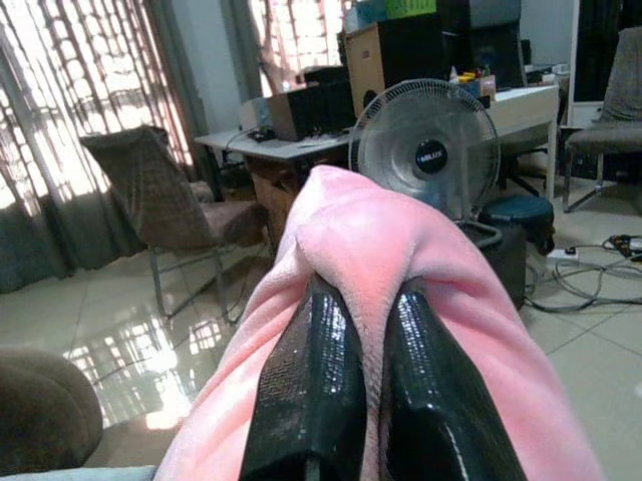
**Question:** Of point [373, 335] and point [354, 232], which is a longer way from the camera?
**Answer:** point [354, 232]

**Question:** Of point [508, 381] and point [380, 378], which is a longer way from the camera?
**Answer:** point [508, 381]

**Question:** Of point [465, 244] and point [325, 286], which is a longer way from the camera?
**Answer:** point [465, 244]

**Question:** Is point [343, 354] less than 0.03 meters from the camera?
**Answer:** no

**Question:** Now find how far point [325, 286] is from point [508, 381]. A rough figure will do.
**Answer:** 0.05 meters

